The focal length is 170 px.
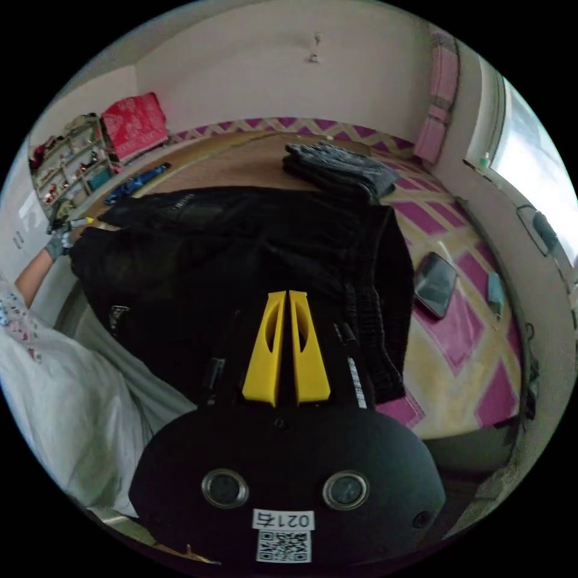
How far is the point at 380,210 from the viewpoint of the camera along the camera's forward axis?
36.7cm

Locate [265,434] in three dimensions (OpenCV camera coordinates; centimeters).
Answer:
(-0.8, 4.3, 4.2)

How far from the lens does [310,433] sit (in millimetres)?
43

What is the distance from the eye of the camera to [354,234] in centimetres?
33.8

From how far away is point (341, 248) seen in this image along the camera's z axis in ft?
1.043

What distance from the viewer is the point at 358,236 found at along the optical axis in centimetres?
33.4

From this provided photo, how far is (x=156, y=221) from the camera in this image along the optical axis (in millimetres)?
395

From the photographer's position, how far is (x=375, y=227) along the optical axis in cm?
34.0

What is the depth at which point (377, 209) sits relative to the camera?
0.371 m

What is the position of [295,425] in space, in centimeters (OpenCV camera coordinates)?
(0.1, 4.2, 4.5)

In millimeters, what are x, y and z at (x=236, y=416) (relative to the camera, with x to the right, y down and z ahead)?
(-18, 41, 47)

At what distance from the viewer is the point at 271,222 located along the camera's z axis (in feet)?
1.237
